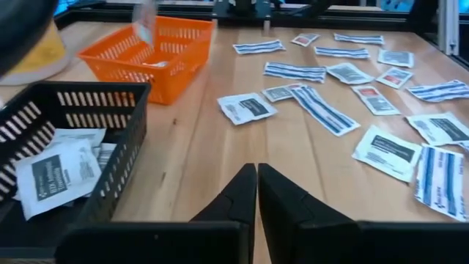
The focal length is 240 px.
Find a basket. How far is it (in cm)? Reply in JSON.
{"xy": [179, 37], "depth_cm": 37.4}
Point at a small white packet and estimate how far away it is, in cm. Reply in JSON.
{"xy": [245, 107], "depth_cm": 28.5}
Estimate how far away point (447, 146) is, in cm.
24.2
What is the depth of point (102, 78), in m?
0.277
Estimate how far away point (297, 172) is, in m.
0.215
